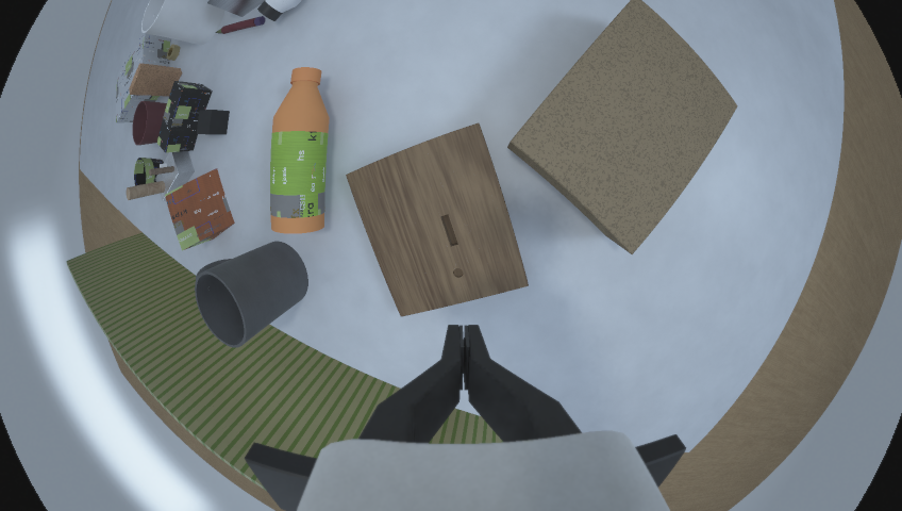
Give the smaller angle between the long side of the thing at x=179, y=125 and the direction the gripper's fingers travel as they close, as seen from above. Approx. 57°.
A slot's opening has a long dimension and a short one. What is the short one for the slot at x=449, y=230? Approx. 0.007 m.
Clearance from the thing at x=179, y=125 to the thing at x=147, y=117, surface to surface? Approx. 0.043 m.
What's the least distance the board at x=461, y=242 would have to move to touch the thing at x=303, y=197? Approx. 0.022 m.
